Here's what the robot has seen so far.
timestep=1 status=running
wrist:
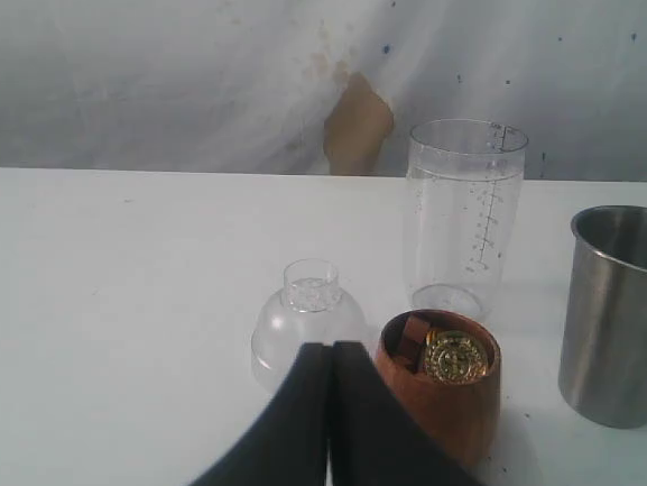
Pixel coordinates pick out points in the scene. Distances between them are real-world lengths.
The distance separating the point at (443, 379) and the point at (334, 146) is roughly 639 mm.
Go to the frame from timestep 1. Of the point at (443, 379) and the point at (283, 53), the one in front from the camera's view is the point at (443, 379).
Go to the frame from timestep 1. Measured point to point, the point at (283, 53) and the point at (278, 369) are 586 mm apart.
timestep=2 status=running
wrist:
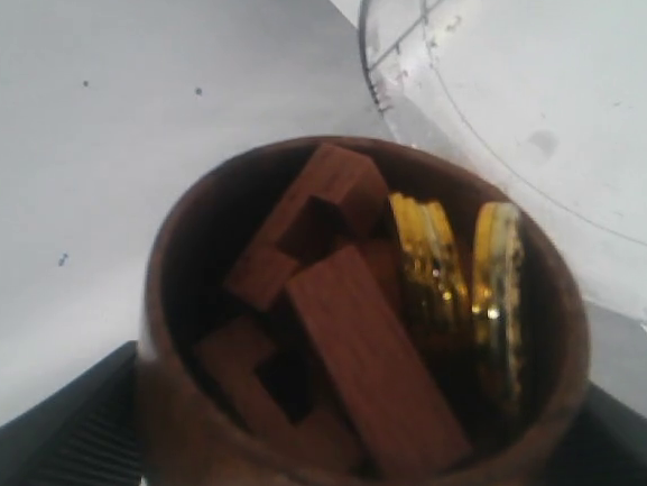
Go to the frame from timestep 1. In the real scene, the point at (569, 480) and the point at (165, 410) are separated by 254 mm, point to point.
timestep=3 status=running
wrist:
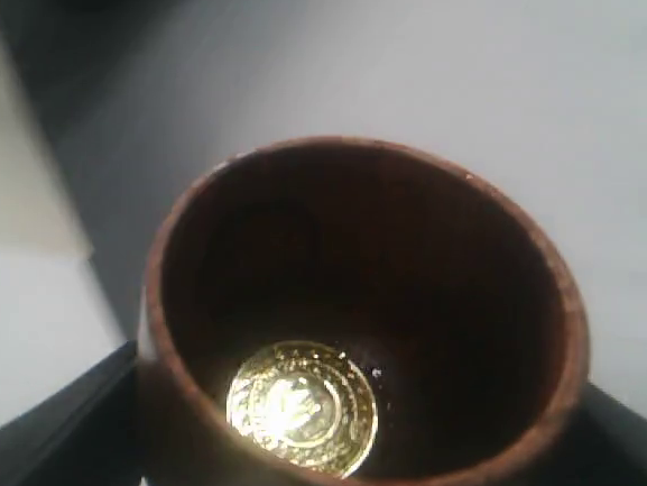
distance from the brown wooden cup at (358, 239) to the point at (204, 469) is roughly 56 mm
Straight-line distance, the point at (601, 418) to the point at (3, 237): 629 mm.
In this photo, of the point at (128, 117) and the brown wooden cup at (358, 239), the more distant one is the point at (128, 117).
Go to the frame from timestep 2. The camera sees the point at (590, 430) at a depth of 86 mm.
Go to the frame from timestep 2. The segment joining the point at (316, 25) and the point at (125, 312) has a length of 325 mm.
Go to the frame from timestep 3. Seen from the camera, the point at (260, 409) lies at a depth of 109 mm.
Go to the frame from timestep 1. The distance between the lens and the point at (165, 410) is 376 mm.
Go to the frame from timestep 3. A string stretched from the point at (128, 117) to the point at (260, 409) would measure 788 mm.
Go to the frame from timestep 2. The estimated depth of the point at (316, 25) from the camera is 539 mm.
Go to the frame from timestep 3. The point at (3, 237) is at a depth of 583 mm.
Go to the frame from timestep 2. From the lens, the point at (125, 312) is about 483 mm away.
